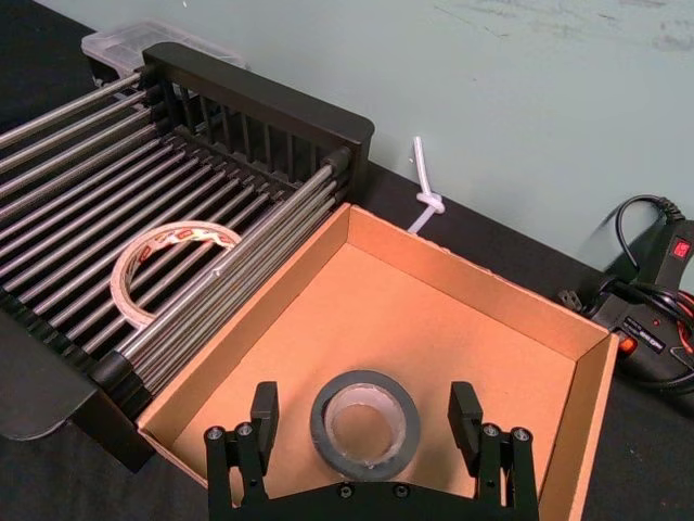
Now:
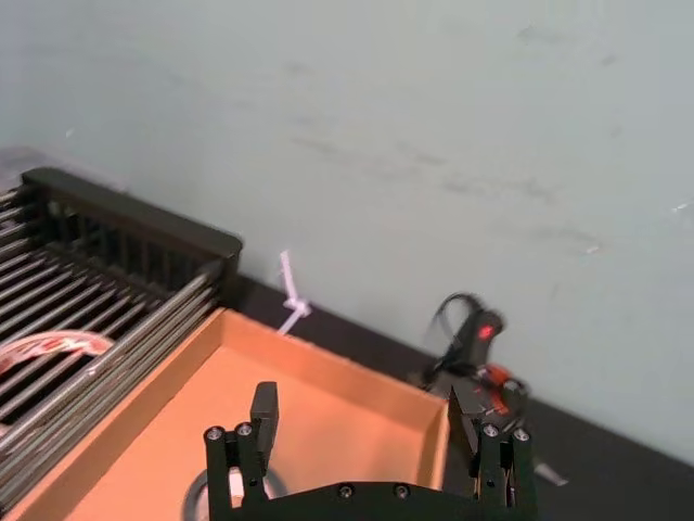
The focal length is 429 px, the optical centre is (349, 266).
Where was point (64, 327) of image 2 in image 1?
[194, 216]
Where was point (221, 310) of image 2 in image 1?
[347, 206]
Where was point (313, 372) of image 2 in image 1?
[448, 280]
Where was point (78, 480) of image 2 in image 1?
[214, 371]
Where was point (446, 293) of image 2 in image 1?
[624, 196]
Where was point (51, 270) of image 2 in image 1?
[179, 157]
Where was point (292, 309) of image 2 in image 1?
[426, 203]
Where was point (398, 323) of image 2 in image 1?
[551, 228]
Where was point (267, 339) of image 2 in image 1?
[396, 239]
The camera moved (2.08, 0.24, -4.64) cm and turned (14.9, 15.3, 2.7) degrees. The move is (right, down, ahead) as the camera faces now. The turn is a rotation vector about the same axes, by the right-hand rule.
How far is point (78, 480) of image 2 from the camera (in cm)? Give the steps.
Match in image 1: (214, 371)
Lens distortion: small
Without the rotation = (214, 371) rotated by (-14.9, -15.3, -2.7) degrees = (55, 539)
Shift in y = 539 - 480 = 59 px
Pixels from centre = 539 - 266 = 273 px
Depth = (focal length * move down - pixels from centre * move ahead) / shift = (429 * 0.24 - 273 * (-4.64)) / 59 = (102.96 - (-1266.72)) / 59 = 1369.68 / 59 = 23.2 cm
